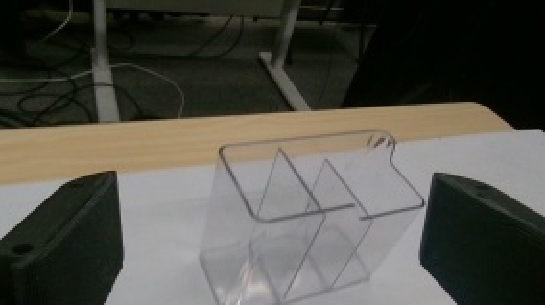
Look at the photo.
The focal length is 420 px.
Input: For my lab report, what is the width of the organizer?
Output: 145 mm
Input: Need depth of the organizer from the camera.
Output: 226 mm
